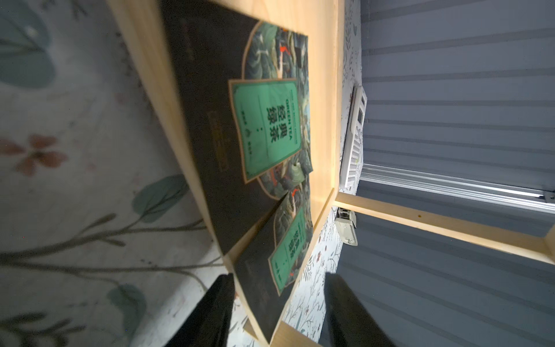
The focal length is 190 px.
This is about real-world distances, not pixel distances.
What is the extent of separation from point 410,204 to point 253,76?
0.64 meters

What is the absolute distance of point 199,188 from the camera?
69mm

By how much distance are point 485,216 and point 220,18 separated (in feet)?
2.36

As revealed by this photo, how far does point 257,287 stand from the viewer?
11.1cm

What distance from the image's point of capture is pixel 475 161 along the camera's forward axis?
467 millimetres

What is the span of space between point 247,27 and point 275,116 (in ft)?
0.11

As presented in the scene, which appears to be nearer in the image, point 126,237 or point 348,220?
point 126,237

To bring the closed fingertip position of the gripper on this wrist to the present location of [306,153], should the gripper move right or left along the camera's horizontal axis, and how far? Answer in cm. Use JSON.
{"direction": "right", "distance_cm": 2.0}

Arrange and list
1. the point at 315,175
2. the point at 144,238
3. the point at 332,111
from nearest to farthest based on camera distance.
the point at 144,238 → the point at 315,175 → the point at 332,111

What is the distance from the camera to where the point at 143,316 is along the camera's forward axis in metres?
0.08

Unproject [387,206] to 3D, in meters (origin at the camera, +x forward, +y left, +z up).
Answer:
(0.231, -0.131, -0.038)

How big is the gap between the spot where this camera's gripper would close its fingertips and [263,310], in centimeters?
4.0

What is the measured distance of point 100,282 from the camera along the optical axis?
0.224ft

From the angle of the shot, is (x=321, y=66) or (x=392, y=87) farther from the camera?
(x=392, y=87)

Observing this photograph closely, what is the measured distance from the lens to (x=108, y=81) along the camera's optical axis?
0.06 metres

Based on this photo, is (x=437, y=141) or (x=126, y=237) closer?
(x=126, y=237)

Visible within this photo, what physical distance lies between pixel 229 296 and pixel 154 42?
0.09 meters

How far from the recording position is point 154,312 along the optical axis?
8.7cm

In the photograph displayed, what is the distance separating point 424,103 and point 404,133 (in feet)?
0.30

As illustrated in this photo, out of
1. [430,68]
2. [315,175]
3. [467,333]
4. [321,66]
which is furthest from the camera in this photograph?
[467,333]

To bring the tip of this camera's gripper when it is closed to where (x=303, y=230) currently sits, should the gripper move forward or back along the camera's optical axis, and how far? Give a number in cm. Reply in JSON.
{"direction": "forward", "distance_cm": 6.2}

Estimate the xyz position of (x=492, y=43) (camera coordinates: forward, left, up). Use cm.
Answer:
(29.6, -32.8, 18.6)

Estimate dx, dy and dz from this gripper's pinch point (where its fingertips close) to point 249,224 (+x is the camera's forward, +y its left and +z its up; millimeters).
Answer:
(-4, 13, 28)

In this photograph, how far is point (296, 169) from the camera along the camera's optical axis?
0.12m

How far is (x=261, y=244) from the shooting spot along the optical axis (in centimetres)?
10.6

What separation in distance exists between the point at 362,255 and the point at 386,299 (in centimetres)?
10.4

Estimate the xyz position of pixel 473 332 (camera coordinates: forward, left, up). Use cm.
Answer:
(40.4, -40.9, -31.0)
